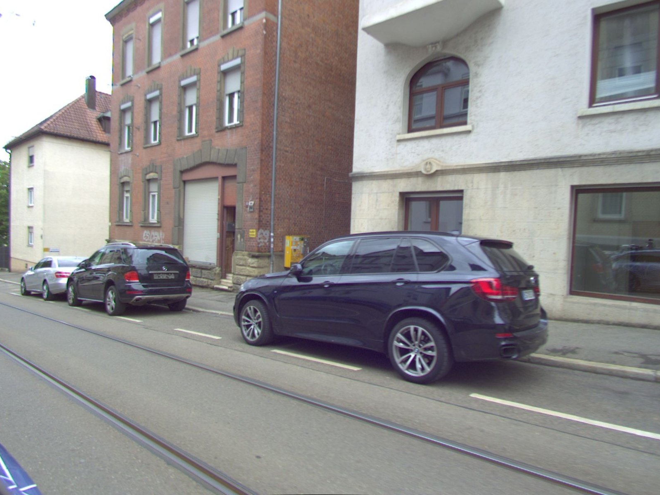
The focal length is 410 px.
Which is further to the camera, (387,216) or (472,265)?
(387,216)

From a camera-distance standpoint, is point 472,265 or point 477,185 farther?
point 477,185

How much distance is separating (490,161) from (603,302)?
3.13 meters

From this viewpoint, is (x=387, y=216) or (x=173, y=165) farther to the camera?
(x=173, y=165)

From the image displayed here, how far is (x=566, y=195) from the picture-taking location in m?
7.41

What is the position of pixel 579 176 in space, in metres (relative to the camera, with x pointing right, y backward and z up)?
(4.35, -7.26, 1.21)

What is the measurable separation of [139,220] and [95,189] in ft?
48.0

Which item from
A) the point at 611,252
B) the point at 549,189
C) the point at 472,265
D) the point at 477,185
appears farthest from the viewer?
the point at 611,252

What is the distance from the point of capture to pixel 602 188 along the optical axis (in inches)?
287

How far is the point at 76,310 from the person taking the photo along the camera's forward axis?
10905 mm

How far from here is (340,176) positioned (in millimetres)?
15755

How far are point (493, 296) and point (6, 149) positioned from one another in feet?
129

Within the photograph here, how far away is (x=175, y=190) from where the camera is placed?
52.0 feet

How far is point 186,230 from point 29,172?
70.7ft

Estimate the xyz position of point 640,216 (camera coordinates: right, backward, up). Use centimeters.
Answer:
(795, -1072, 76)

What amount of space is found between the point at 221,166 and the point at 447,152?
8239 mm

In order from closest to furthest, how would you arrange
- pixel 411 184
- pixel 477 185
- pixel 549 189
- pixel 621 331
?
1. pixel 621 331
2. pixel 549 189
3. pixel 477 185
4. pixel 411 184

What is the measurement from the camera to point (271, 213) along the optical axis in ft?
42.8

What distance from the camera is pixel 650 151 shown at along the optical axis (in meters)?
6.58

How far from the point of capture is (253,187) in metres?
12.9

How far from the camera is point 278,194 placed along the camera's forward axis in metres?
13.3

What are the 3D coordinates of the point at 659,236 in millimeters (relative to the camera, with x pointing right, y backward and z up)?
(8383, -10670, 273)

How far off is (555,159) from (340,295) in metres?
4.85
